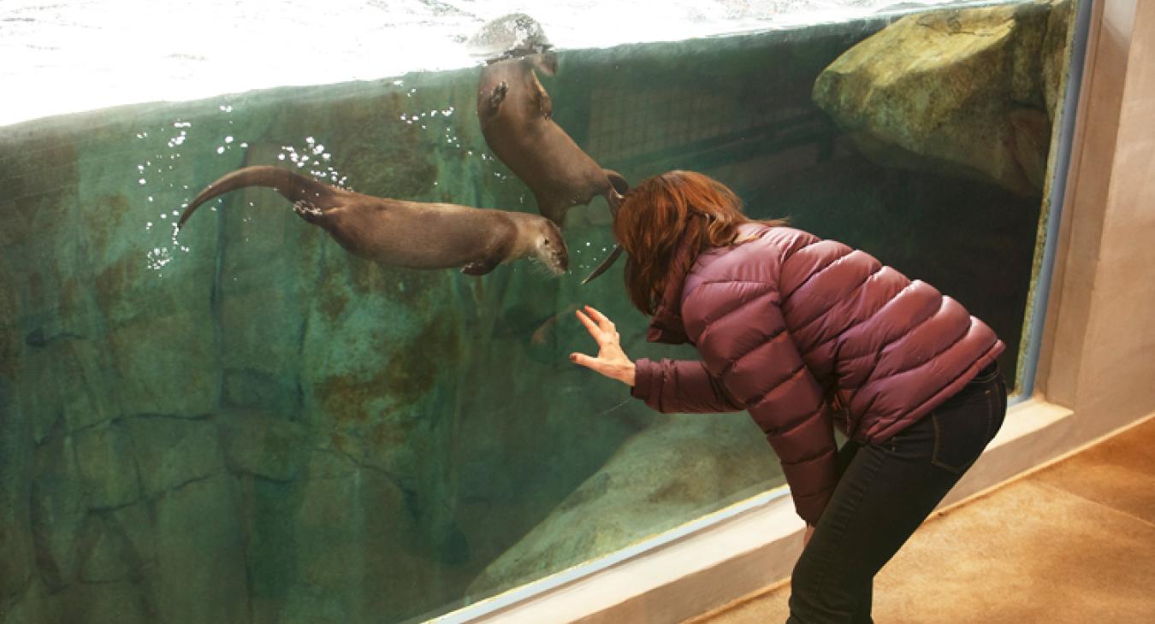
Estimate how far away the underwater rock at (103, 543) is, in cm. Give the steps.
Opposite edges: (106, 512), (106, 582)
True size ≈ 14.7 cm
Size in the image = 582 − 512 = 70 px
Focal length ≈ 1150 px
Depth = focal length × true size / size in the image = 1150 × 14.7 / 70 = 241.5 cm
